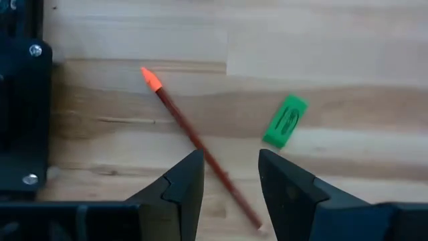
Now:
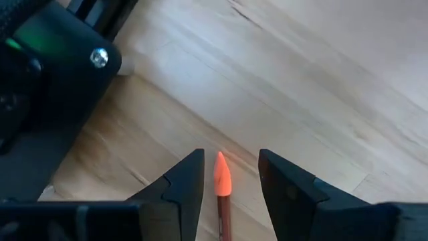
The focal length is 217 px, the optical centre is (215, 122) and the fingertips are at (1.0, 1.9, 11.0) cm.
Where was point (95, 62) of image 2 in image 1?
[34, 54]
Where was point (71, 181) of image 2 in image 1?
[67, 153]
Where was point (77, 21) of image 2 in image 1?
[10, 38]
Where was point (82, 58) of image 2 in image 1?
[24, 56]
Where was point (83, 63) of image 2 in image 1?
[26, 60]
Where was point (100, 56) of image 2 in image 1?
[36, 49]
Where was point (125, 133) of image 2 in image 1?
[85, 100]
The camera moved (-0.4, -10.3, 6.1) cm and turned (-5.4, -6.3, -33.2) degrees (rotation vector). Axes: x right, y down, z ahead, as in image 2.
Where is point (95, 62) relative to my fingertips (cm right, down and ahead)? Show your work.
In image 1: (34, 54)
Lens distortion: small
Corrected for the turn = (34, 54) rotated by (5.4, 6.3, 33.2) degrees = (131, -44)
Parallax in y = -44 - 62 = -106 px
Pixels from centre = -44 - 122 = -166 px
Depth = (focal length * move down - pixels from centre * move ahead) / parallax = (217 * (-10.3) - (-166) * 6.1) / (-106) = (-2235.1 - (-1012.6)) / (-106) = -1222.5 / (-106) = 11.5 cm
Right of the camera = (x - centre x) * depth / focal length = (95 - 215) * 11.5 / 217 = -6.4 cm
Down from the camera = (y - centre y) * depth / focal length = (62 - 122) * 11.5 / 217 = -3.2 cm
From the fingertips = (right, down, depth) - fingertips = (-6.4, -3.2, 11.5) - (1.0, 1.9, 11.0) = (-7.4, -5.1, 0.5) cm
Between the fingers? no
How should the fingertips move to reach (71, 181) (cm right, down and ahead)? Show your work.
In image 1: (67, 153)
Lens distortion: small
Corrected for the turn = (67, 153) rotated by (5.4, 6.3, 33.2) degrees = (110, 58)
Parallax in y = 58 - 181 = -123 px
Pixels from centre = 58 - 122 = -64 px
Depth = (focal length * move down - pixels from centre * move ahead) / parallax = (217 * (-10.3) - (-64) * 6.1) / (-123) = (-2235.1 - (-390.4)) / (-123) = -1844.7 / (-123) = 15.0 cm
Right of the camera = (x - centre x) * depth / focal length = (71 - 215) * 15.0 / 217 = -10.0 cm
Down from the camera = (y - centre y) * depth / focal length = (181 - 122) * 15.0 / 217 = 4.1 cm
From the fingertips = (right, down, depth) - fingertips = (-10.0, 4.1, 15.0) - (1.0, 1.9, 11.0) = (-11.0, 2.2, 4.0) cm
Between the fingers? no
